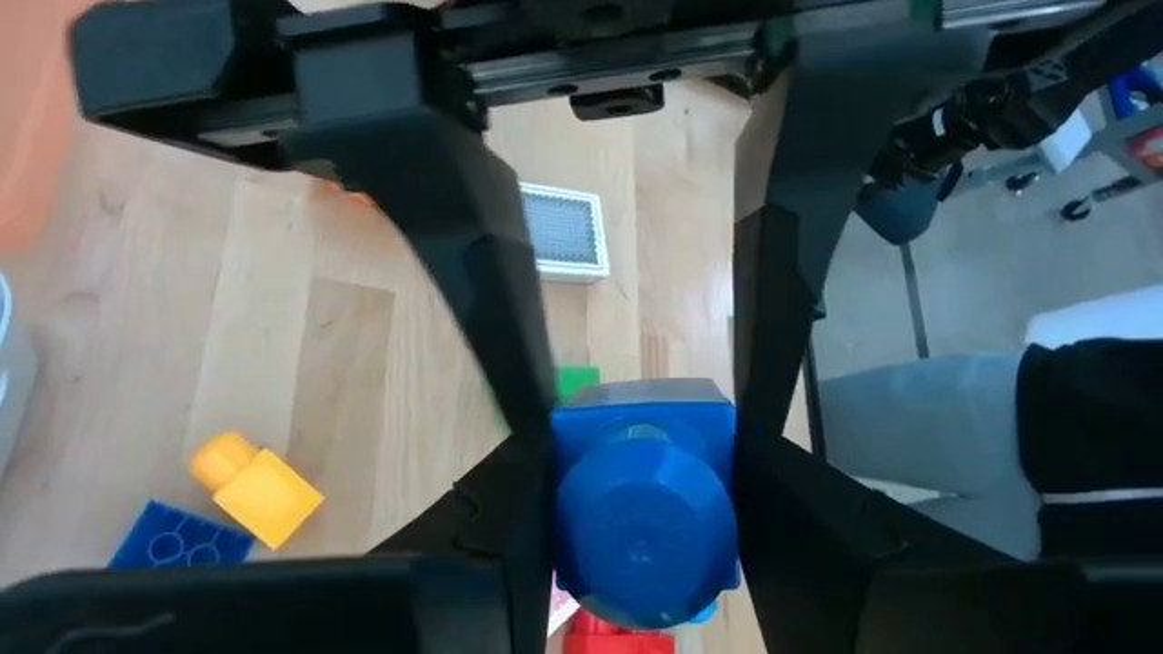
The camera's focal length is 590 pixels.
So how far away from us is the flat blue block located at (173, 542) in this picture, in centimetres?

26 cm

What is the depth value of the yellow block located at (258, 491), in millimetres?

275 mm

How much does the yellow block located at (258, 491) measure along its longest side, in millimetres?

59 mm

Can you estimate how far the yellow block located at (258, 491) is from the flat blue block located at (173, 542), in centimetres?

4 cm

